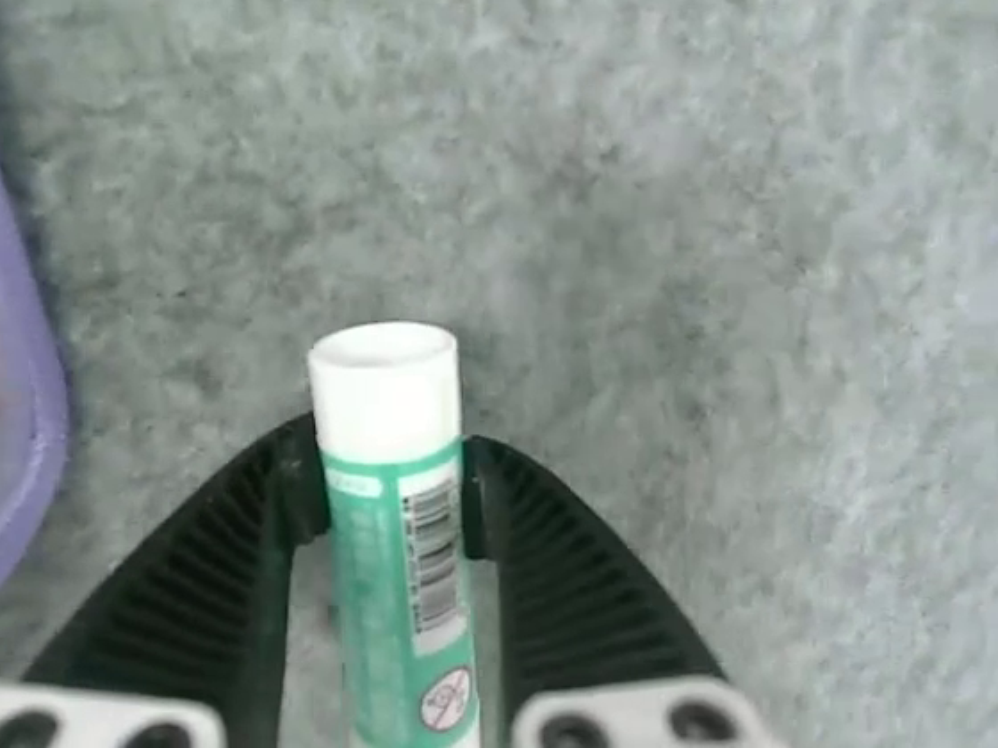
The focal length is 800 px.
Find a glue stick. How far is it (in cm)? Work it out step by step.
Pixel: (382, 378)
Edges: (333, 540), (459, 533)
Apparent size = sqrt((459 - 333)**2 + (540 - 533)**2) = 126 px
Real size ~ 1.8 cm
Depth = focal length * real size / apparent size = 800 * 1.8 / 126 = 11.4 cm
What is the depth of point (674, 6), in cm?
12.4
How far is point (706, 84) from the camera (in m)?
0.13
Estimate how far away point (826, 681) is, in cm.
17.0
